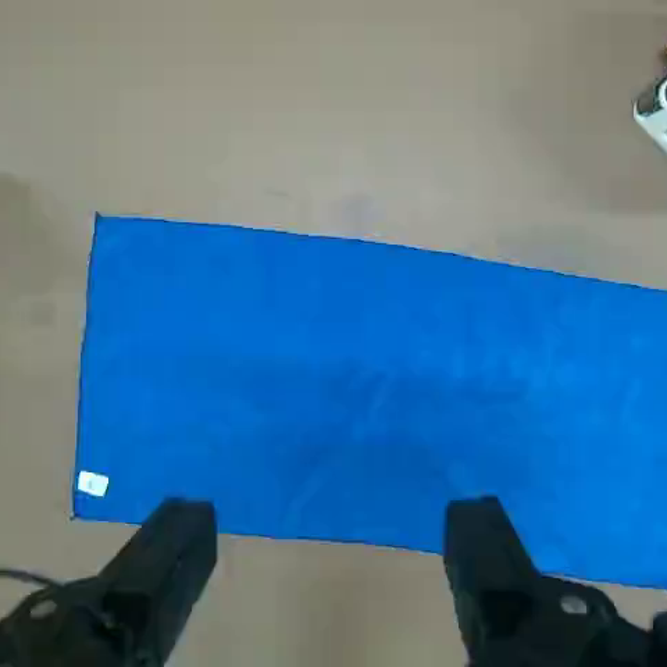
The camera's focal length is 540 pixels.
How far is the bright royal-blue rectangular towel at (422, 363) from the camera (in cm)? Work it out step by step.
Physical size ≈ 33.8 cm
Endpoints: (400, 546), (436, 252)
Size in the image = √((436 − 400)² + (546 − 252)²) = 296 px
Distance from the camera = focal length × physical size / size in the image = 540 × 33.8 / 296 = 61.7 cm
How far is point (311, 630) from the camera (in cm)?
63.6
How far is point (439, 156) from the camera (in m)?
0.576
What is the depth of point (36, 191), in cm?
57.3
